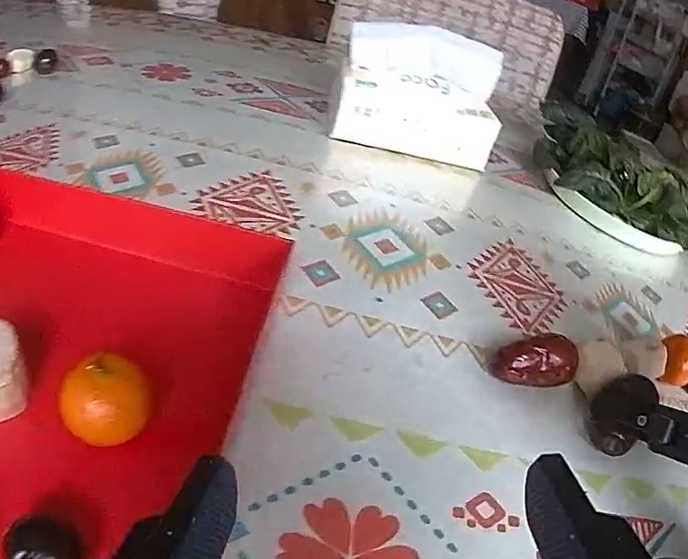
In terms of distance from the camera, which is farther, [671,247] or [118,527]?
[671,247]

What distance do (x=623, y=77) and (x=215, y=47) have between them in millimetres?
3789

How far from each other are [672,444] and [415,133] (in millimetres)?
335

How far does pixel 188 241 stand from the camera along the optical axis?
27.6cm

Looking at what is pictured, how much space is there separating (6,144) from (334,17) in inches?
25.95

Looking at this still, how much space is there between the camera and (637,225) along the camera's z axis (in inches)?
18.25

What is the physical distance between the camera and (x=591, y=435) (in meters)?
0.260

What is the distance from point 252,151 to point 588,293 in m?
0.270

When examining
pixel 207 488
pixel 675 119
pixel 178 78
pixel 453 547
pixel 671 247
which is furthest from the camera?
pixel 675 119

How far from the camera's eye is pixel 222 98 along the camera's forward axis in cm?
47.8

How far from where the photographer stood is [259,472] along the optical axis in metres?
0.209

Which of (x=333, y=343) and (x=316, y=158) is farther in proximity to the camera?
(x=316, y=158)

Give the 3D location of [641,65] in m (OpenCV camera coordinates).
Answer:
(2.100, -1.586, 3.366)

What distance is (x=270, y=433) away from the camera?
22.4 centimetres

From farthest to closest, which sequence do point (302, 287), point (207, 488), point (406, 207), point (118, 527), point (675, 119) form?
point (675, 119), point (406, 207), point (302, 287), point (118, 527), point (207, 488)

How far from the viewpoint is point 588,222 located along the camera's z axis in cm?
46.1

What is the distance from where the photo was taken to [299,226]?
34.7 cm

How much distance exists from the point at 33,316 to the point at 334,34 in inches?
31.09

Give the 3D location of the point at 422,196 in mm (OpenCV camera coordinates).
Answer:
(59, -64, 416)

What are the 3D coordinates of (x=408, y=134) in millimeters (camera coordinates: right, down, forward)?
(53, -120, 448)

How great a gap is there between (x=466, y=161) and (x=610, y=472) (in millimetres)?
299

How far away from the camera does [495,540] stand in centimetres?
20.5

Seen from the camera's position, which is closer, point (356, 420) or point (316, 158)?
point (356, 420)
